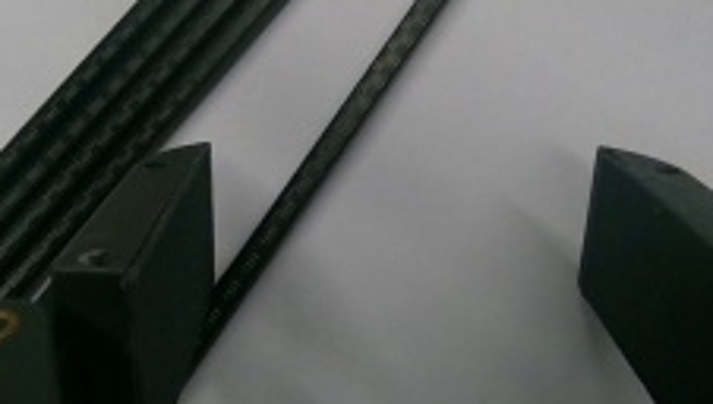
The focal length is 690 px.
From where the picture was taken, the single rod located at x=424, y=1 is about 13 cm away.
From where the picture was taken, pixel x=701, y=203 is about 8 cm away.
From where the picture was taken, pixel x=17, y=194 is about 11 cm away.
